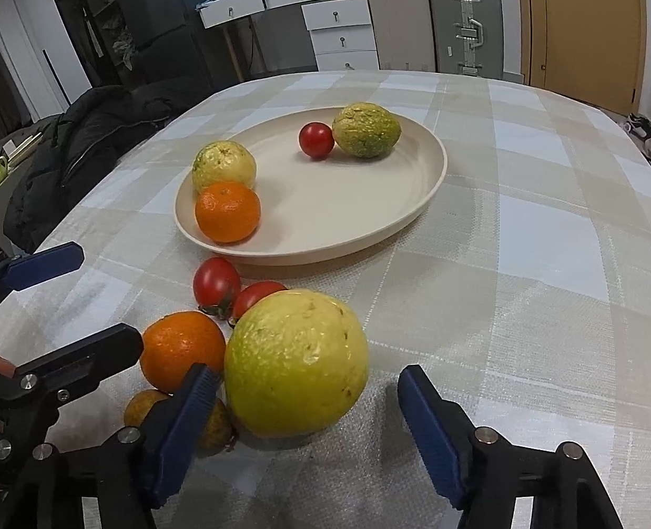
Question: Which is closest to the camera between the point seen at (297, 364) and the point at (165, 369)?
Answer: point seen at (297, 364)

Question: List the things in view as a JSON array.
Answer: ["plate", "yellow-green fruits", "orange citrus fruits", "cherry tomatoes", "small brown round items", "checked tablecloth", "table", "gripper fingers", "black jacket", "white drawers", "grey case or cabinet", "brown door"]

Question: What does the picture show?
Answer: Gripper fingers reach around a yellow fruit on a checked tablecloth, with more fruit and tomatoes nearby and on a cream plate.

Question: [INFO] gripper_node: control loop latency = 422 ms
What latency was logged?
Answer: The logged control loop latency was 422 ms.

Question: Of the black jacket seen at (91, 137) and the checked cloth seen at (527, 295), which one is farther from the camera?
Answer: black jacket

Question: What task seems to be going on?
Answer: Picking up fruit, perhaps to plate it

